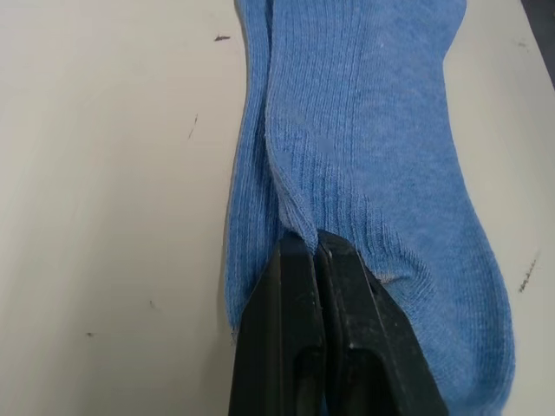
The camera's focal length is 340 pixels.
So how far away from us is the spot at pixel (415, 213) in this picture? Give it in inches.
4.3 in
Find the distance between the spot at pixel (56, 392) and the spot at pixel (232, 282). Give it in inches.
2.0 in
Identify whichever of the spot at pixel (323, 283) and the spot at pixel (232, 282) lies farther from the camera.
the spot at pixel (232, 282)
